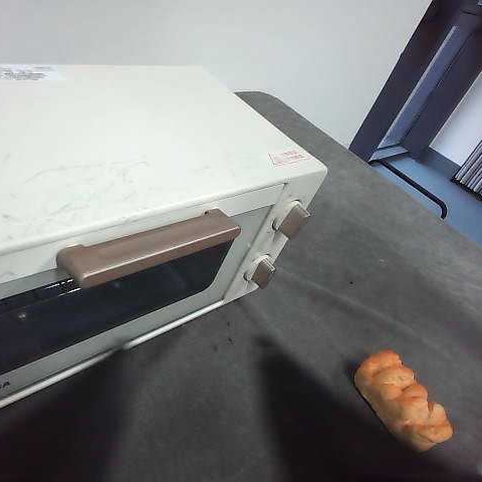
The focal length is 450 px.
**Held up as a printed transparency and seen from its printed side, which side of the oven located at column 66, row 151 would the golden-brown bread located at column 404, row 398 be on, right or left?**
right

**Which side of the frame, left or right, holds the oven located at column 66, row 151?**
left

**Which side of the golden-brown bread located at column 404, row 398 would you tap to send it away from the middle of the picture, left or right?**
left

